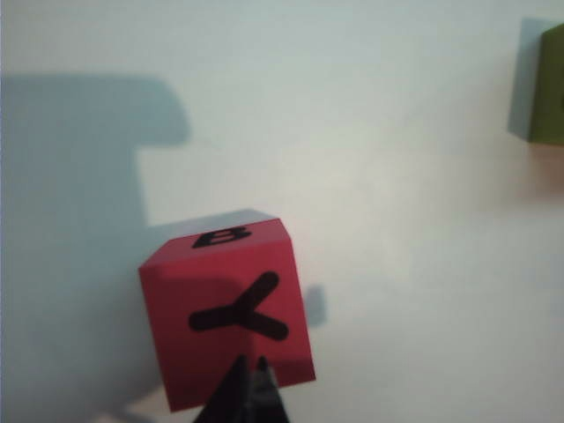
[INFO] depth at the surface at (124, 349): 18 cm
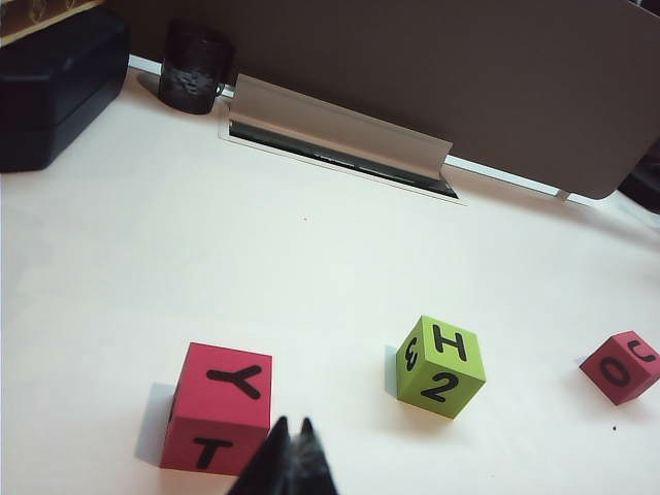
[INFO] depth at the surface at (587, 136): 87 cm
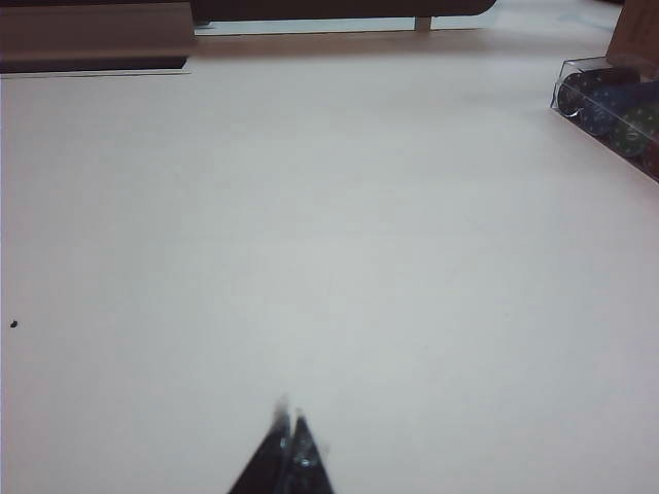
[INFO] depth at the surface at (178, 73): 57 cm
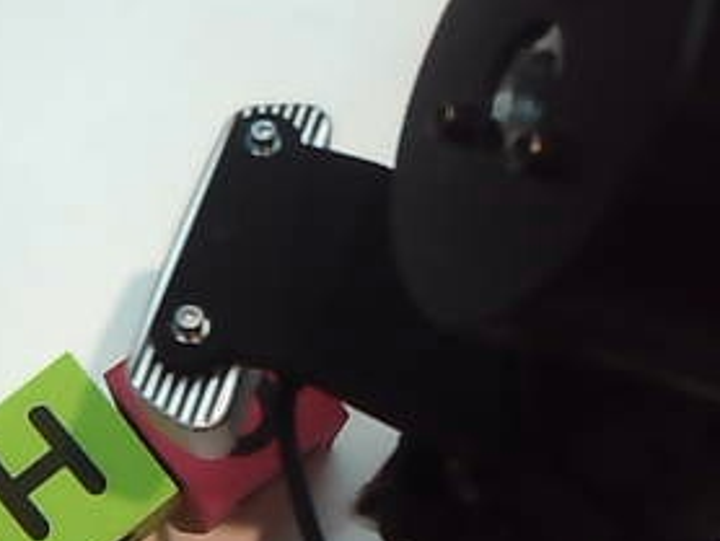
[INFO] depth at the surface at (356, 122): 41 cm
